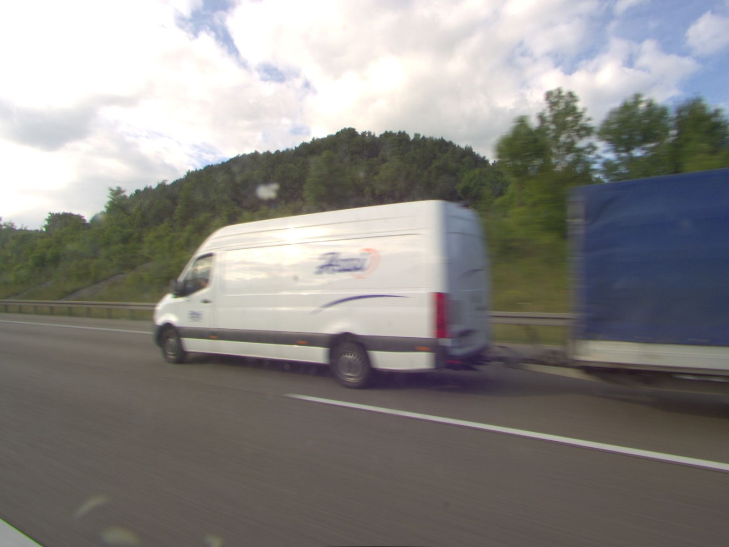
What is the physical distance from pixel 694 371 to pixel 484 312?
2.14 meters

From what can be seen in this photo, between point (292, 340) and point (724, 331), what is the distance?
214 inches

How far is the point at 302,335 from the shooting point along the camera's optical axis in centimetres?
691

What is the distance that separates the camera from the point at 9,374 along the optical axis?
7.83 meters

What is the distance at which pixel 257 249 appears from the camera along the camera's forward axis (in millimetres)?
7684

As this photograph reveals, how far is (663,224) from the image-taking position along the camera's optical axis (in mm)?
4407

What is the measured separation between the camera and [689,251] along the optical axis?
4.28 m

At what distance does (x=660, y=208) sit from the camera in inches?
173

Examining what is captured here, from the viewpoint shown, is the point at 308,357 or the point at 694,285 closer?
the point at 694,285

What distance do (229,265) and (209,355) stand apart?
1.63 meters

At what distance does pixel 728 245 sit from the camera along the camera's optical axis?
4.14 meters

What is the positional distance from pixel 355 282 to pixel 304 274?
3.30 ft

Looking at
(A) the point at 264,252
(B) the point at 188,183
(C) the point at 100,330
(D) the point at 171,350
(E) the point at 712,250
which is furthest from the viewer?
(B) the point at 188,183

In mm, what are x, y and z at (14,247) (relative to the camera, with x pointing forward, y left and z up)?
(54133, 41447, 2943)

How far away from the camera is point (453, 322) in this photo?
18.4 feet

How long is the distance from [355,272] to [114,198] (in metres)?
55.1

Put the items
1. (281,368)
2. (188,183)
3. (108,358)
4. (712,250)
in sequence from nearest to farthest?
(712,250)
(281,368)
(108,358)
(188,183)

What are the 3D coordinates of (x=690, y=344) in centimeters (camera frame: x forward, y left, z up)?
(426, -316, -66)

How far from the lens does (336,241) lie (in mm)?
6767

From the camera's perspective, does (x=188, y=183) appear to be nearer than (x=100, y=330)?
No

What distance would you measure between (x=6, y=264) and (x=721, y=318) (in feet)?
211

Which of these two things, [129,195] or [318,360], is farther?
[129,195]

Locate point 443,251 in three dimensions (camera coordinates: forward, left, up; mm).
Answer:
(5789, -1027, 270)
